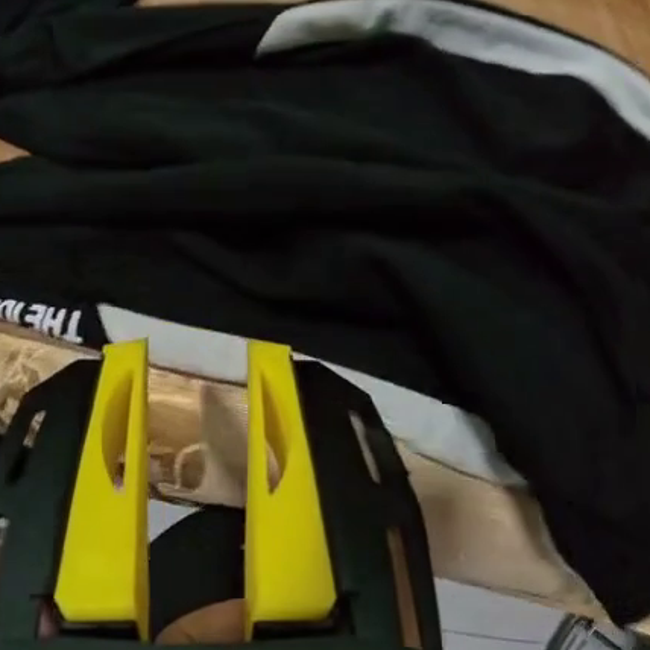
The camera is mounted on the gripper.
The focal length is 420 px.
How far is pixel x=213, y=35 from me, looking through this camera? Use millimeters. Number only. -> 324
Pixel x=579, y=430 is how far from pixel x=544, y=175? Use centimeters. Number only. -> 16.3
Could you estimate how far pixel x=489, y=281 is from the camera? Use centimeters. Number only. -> 25.2
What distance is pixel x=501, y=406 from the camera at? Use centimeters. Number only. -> 23.0
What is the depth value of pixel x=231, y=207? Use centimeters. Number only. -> 27.6
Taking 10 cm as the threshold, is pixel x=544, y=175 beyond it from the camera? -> yes
